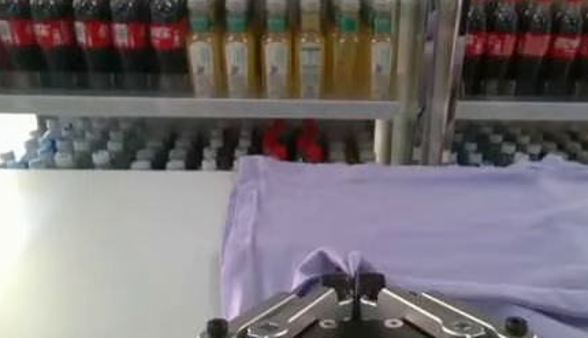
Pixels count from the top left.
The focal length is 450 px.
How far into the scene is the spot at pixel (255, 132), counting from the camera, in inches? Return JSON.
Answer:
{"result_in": 46.2}
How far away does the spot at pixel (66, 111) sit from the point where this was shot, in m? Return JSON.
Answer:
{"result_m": 0.933}
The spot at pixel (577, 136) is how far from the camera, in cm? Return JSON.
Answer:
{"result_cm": 118.4}
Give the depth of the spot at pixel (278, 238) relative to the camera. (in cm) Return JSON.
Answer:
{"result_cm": 33.6}
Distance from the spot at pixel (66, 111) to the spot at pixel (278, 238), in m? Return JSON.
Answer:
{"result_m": 0.763}
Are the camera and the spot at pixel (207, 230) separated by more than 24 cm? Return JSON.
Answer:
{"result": true}
